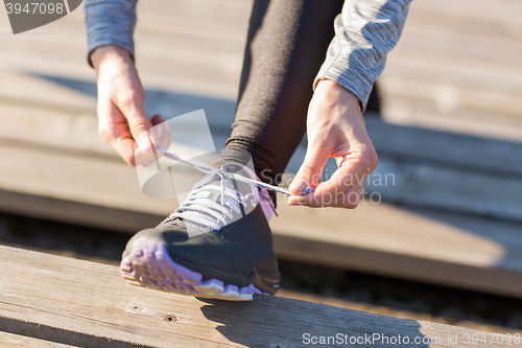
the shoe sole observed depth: 65.8 cm
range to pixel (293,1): 85.9 cm
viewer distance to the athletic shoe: 70.7 cm
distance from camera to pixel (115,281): 78.0 cm
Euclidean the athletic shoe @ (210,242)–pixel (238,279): 5.8 cm
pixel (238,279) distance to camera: 71.4 cm
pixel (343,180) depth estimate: 73.0 cm
